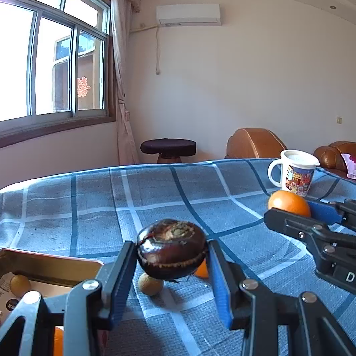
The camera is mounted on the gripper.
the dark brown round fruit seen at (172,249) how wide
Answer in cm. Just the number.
4.0
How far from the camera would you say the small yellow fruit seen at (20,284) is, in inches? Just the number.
6.4
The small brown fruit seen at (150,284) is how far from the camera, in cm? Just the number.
19.0
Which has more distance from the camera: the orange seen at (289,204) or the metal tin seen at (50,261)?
metal tin
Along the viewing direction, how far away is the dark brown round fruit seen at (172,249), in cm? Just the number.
10.3
